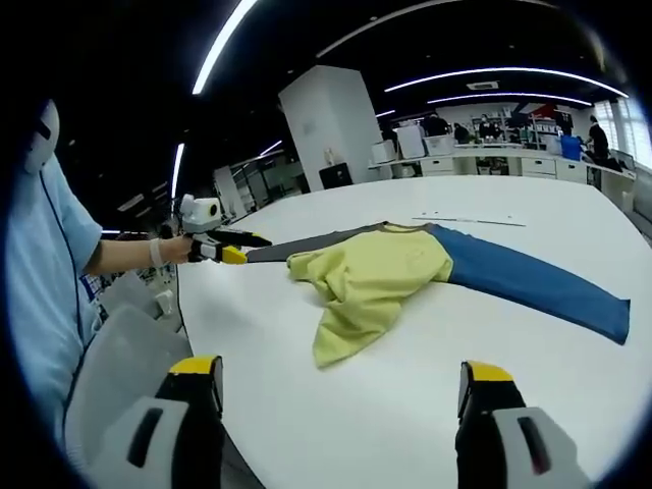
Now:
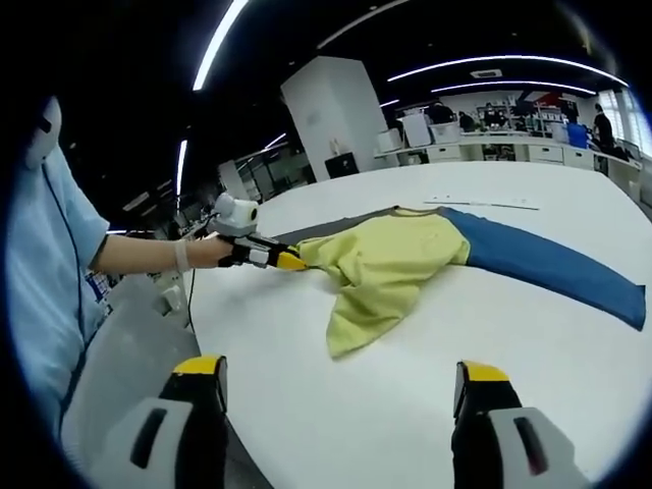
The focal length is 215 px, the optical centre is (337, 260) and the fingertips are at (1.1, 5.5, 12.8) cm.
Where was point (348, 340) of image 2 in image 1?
[332, 351]
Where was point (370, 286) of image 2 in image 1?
[354, 303]
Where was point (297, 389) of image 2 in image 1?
[286, 396]
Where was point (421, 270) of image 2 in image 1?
[404, 287]
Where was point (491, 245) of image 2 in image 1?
[475, 262]
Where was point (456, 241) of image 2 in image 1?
[440, 259]
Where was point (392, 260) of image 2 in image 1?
[377, 277]
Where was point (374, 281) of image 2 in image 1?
[358, 298]
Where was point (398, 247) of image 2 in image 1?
[385, 263]
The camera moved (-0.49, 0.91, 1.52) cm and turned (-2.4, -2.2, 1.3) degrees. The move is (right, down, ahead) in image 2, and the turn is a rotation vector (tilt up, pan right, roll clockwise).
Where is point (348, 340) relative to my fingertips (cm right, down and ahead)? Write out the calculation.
Same point in image 1: (332, 351)
Lens distortion: small
Without the rotation = (332, 351) rotated by (2.4, 2.2, -1.3) degrees = (342, 341)
Shift in x = 342 - 348 = -6 px, too small to triangulate
Depth ~ 20.9 cm
Right of the camera ~ 1.1 cm
Down from the camera ~ 8.1 cm
Offset = (right, down, depth) - fingertips = (1.1, 8.1, 20.9) - (1.1, 5.5, 12.8) = (0.0, 2.6, 8.1) cm
Would closing now pinch that exact spot? no
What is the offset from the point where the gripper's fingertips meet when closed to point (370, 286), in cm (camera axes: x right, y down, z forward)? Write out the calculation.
Same point in image 1: (354, 303)
Lens distortion: small
Without the rotation = (354, 303) rotated by (2.4, 2.2, -1.3) degrees = (363, 293)
Shift in x = 363 - 370 = -7 px, too small to triangulate
Depth ~ 20.8 cm
Right of the camera = (x - centre x) * depth / focal length = (370 - 337) * 20.8 / 215 = 3.2 cm
Down from the camera = (y - centre y) * depth / focal length = (286 - 260) * 20.8 / 215 = 2.5 cm
Offset = (right, down, depth) - fingertips = (3.2, 2.5, 20.8) - (1.1, 5.5, 12.8) = (2.1, -3.0, 8.0) cm
Would closing now pinch that exact spot? no
